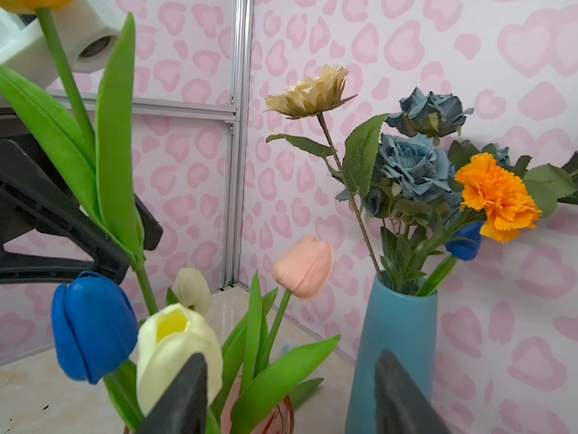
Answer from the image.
Would a coin placed midway between the pink tulip near (304, 268) and the blue tulip near (94, 319) be on the left of the blue tulip near (94, 319) in the photo? No
If this photo were flipped horizontally, which side of the blue tulip near (94, 319) would the pink tulip near (304, 268) appear on, left or right? Left
